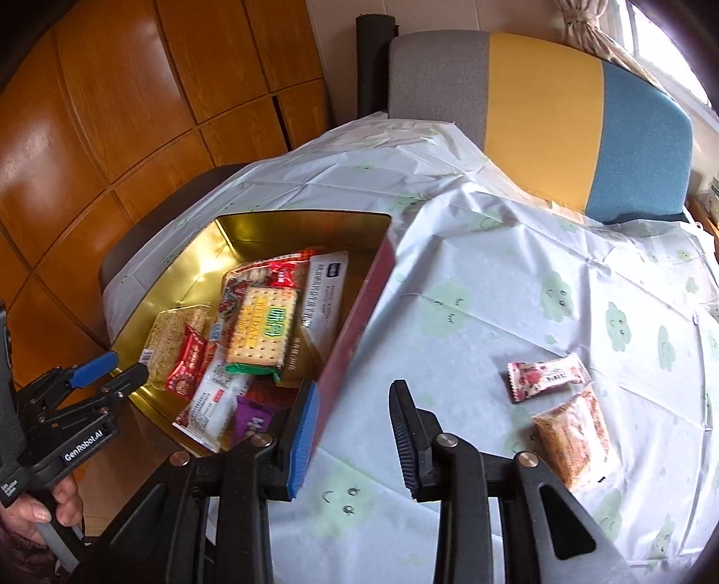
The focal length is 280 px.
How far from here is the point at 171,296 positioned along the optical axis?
0.321m

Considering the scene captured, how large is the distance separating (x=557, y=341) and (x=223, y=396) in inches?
12.12

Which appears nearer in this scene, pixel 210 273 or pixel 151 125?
pixel 210 273

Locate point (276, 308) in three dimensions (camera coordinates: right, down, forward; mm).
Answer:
(-71, -5, 247)

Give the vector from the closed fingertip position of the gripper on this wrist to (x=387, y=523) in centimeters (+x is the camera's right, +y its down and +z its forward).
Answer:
(2.3, 10.8, 2.1)

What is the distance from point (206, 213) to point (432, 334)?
53.1cm

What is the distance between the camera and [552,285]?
0.814 feet

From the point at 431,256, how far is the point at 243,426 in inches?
9.92

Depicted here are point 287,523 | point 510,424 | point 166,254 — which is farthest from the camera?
point 166,254

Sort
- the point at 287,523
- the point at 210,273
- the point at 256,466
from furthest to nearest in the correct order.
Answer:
the point at 210,273, the point at 287,523, the point at 256,466

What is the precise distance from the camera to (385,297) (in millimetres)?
275

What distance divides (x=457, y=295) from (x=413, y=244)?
0.093 metres

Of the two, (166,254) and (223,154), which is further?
(223,154)

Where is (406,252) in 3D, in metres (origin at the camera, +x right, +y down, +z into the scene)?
(0.062, -0.072, 0.311)

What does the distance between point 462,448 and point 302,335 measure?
174 mm

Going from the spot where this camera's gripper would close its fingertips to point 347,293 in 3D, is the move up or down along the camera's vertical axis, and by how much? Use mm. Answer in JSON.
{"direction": "up", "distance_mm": 58}

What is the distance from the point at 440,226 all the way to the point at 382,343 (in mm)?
185

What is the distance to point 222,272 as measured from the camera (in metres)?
0.357

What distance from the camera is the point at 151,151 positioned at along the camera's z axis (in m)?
0.620

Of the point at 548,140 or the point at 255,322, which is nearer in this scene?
the point at 255,322

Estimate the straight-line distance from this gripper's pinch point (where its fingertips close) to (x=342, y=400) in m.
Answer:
0.092

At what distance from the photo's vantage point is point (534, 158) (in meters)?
0.611

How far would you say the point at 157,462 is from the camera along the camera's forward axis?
20.8cm

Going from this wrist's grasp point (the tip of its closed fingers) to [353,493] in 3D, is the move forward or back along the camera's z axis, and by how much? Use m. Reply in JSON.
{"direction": "forward", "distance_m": 0.038}

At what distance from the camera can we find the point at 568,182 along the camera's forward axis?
57.9 cm

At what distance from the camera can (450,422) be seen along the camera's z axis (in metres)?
0.190

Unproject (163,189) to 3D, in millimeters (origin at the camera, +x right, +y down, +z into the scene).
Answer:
(-662, -433, 724)
